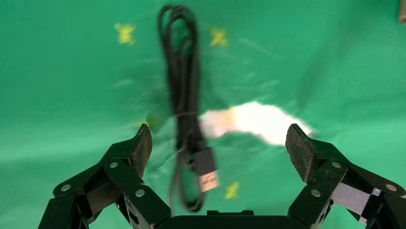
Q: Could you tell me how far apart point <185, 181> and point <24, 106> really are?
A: 133 mm
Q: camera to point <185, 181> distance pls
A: 170 mm
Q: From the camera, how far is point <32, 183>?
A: 161 mm
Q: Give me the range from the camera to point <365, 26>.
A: 164 mm
